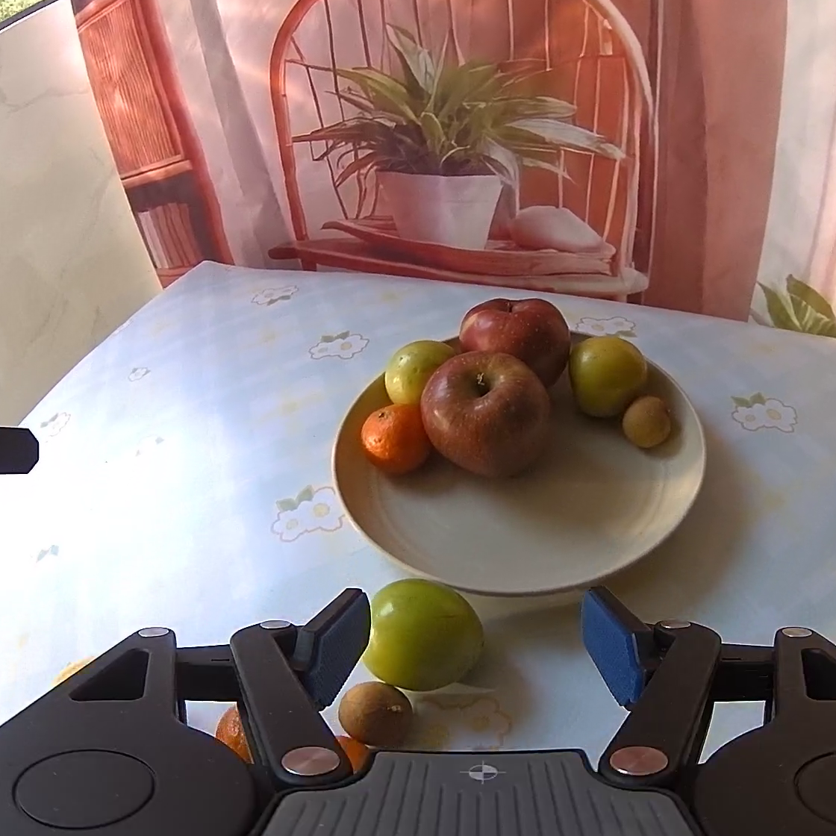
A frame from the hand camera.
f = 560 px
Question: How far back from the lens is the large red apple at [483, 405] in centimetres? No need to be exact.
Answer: Approx. 26 centimetres.

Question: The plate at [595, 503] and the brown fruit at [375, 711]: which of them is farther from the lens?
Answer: The plate.

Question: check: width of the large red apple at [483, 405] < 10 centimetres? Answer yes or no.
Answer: Yes.

